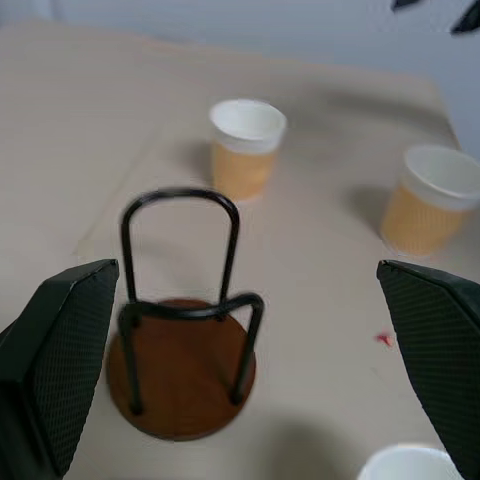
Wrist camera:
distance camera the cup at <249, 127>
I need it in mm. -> about 398 millimetres
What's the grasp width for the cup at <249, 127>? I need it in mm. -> about 60 millimetres
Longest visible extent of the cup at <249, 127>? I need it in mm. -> about 97 millimetres
